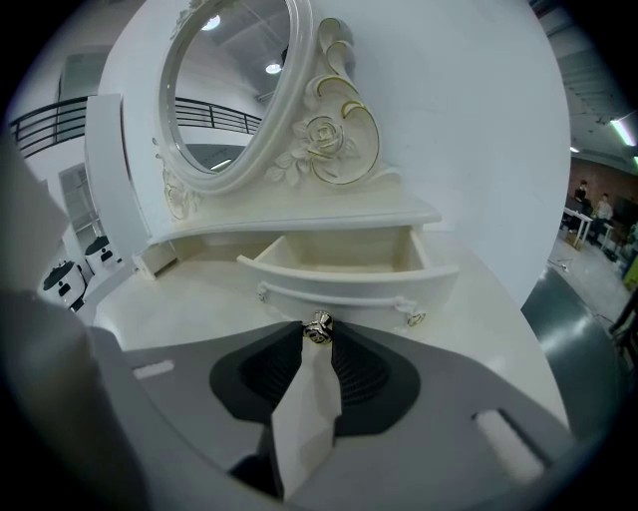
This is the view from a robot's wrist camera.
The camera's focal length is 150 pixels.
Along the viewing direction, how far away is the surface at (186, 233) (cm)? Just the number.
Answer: 25.6
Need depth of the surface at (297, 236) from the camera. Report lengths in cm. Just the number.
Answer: 18.2
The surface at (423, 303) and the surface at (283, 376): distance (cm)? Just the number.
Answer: 11.1
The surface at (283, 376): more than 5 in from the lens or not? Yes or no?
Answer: no
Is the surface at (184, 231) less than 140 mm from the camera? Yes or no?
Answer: no
